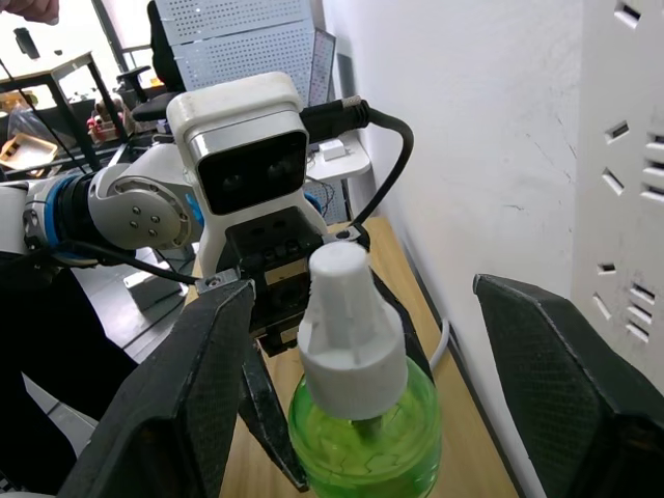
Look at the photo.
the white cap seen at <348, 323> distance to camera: 0.097 m
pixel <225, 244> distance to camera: 0.181 m
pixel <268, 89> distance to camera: 0.139 m
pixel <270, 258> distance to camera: 0.162 m
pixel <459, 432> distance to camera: 0.346 m
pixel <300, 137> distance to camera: 0.142 m
